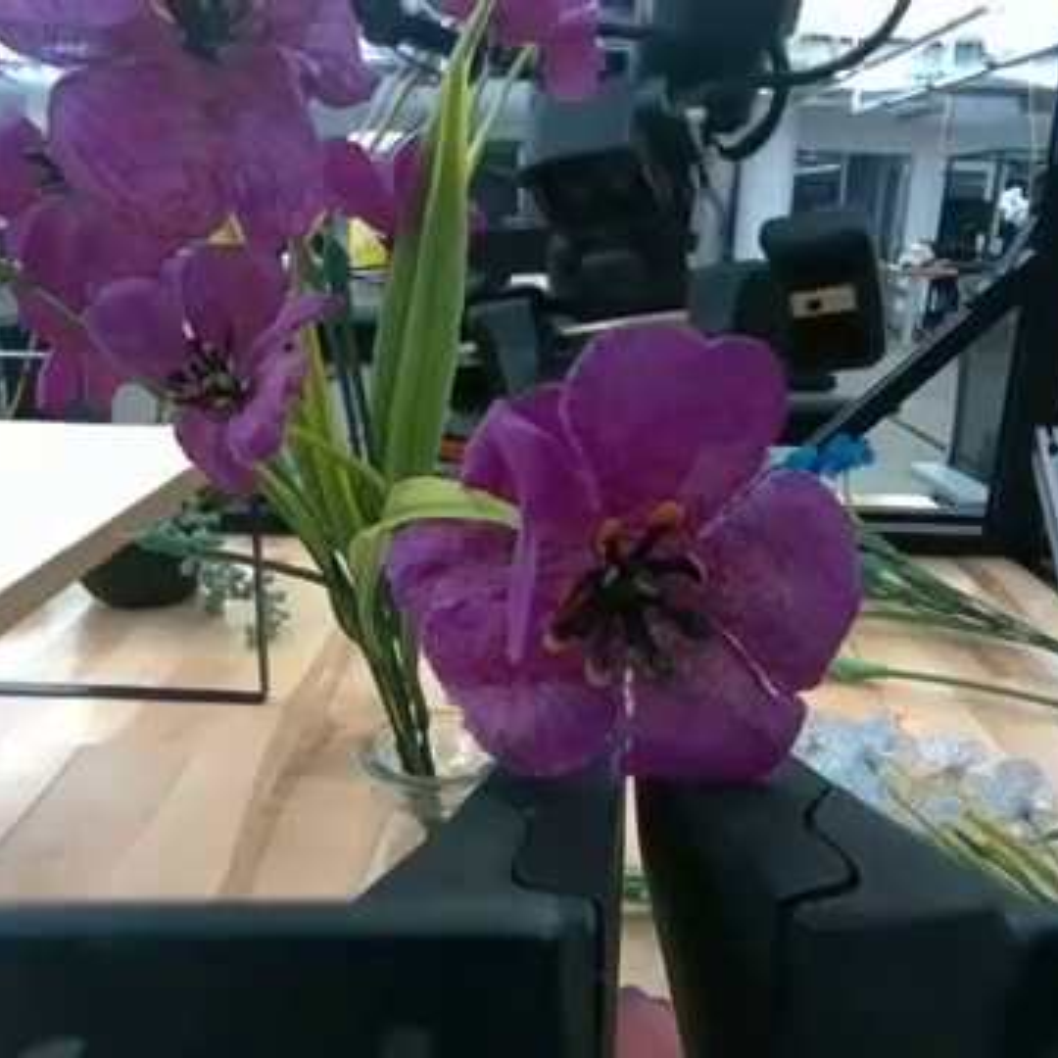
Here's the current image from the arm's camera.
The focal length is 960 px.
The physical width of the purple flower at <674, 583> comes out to 0.038 m.
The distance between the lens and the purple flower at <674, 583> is 0.080 m.
